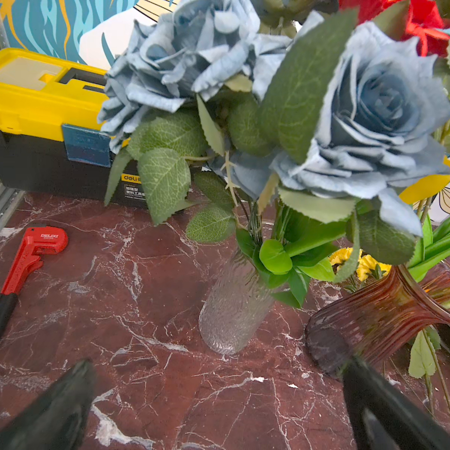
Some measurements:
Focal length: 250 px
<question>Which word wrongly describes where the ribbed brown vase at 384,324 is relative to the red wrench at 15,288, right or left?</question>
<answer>left</answer>
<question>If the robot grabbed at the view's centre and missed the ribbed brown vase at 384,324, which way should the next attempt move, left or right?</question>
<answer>right</answer>
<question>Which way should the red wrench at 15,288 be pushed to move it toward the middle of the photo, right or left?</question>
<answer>right</answer>
